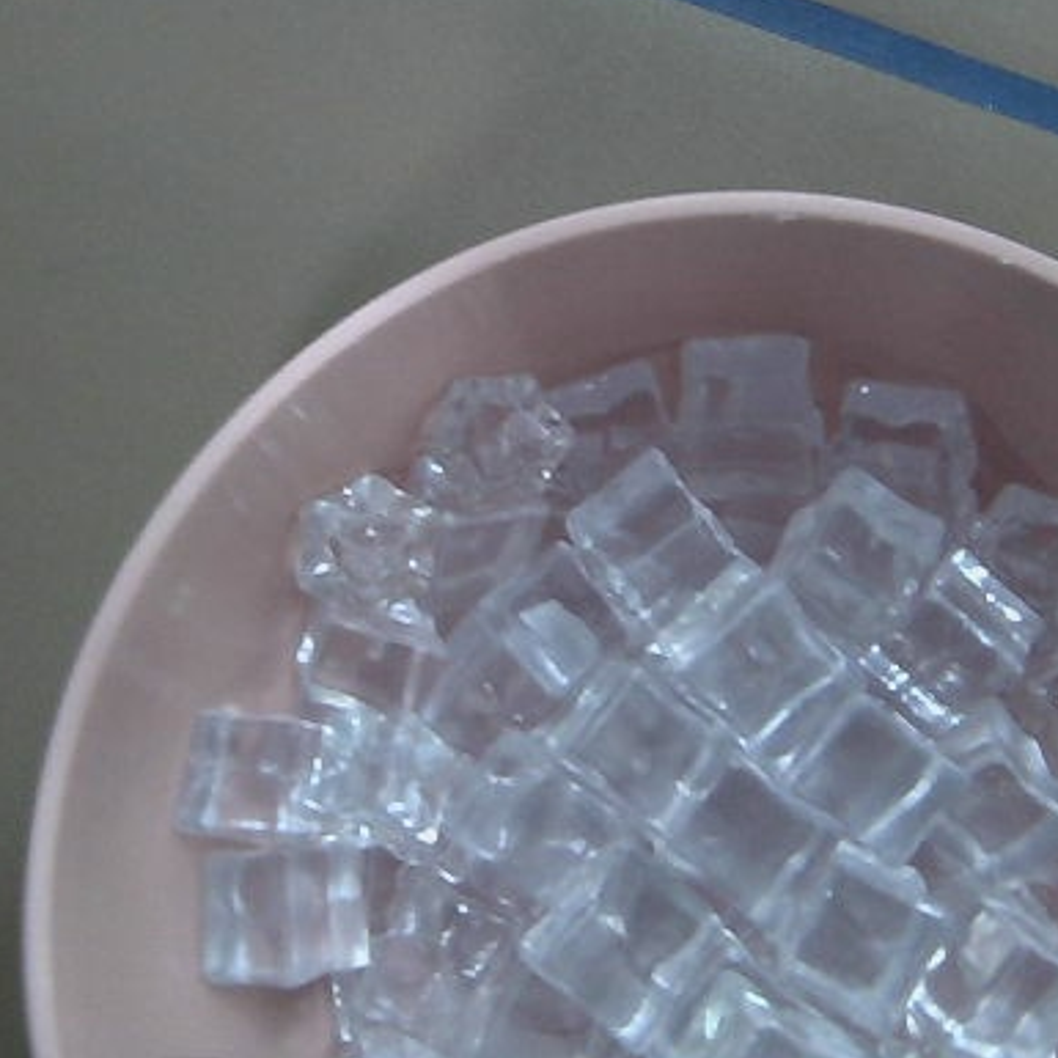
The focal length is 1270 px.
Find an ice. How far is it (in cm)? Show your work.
Position in the image: (287, 921)
Edges: (204, 915), (366, 915)
Size in the image = 366 - 204 = 162 px
Real size ≈ 2.8 cm
Depth = focal length * real size / size in the image = 1270 * 2.8 / 162 = 22.0 cm
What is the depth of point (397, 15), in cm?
28.6
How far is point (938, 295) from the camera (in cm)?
19.9
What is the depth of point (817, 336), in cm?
22.6
